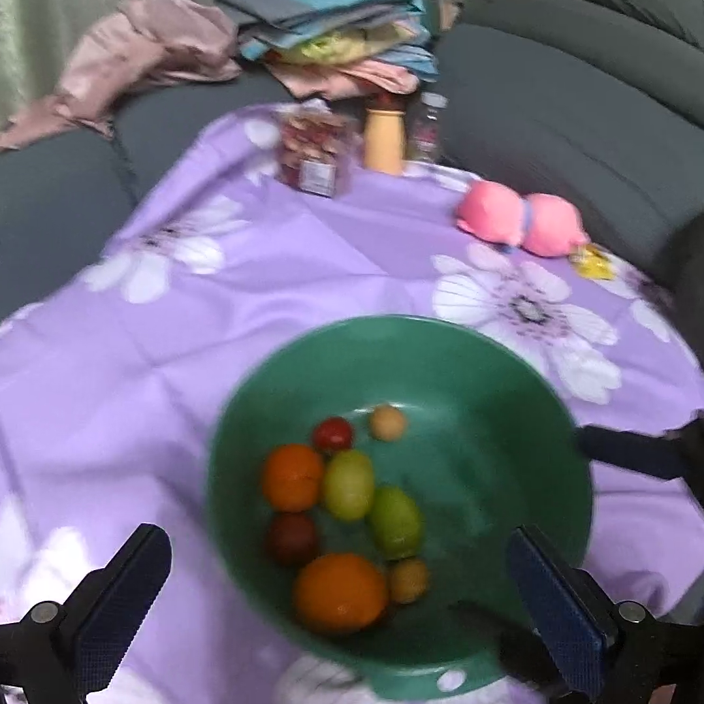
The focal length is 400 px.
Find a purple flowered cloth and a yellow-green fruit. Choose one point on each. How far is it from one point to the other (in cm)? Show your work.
Purple flowered cloth: at (65, 432), depth ≈ 27.6 cm
Yellow-green fruit: at (348, 488), depth ≈ 22.9 cm
Gap across the image ≈ 23.4 cm
Depth gap = 27.6 − 22.9 = 4.7 cm
Total distance = √(gap across the image² + depth gap²) = √(23.4² + 4.7²) = 23.9 cm
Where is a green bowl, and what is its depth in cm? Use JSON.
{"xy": [486, 456], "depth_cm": 26.7}
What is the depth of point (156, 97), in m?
0.38
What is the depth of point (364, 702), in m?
0.16
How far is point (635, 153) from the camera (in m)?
0.40
